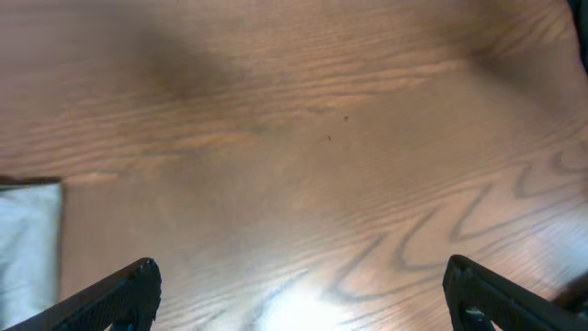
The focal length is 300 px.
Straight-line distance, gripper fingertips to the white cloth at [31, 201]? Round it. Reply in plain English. Approximately 0.32 m.
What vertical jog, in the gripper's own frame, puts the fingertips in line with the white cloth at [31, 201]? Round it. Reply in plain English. Shift 0.09 m down.
